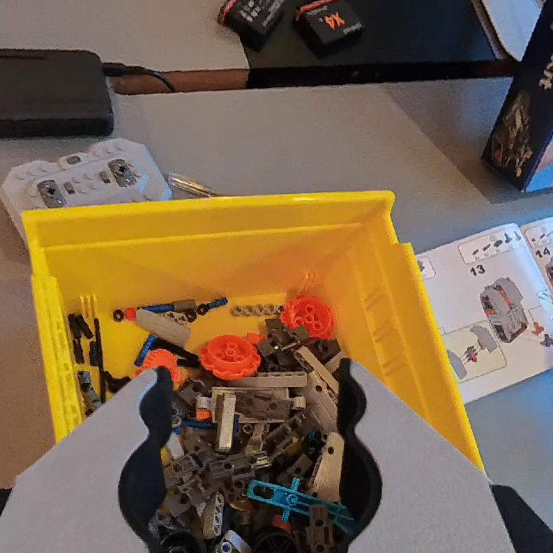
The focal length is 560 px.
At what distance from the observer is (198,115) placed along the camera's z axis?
48.6 centimetres

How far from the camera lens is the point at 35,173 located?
1.245 ft

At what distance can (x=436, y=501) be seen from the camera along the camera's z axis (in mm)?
85

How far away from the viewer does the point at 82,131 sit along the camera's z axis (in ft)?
1.438

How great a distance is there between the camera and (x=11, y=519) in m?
0.079

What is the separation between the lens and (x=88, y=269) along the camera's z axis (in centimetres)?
33.6

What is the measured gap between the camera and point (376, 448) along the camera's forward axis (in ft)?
0.319

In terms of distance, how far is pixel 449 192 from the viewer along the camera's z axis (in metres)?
0.525
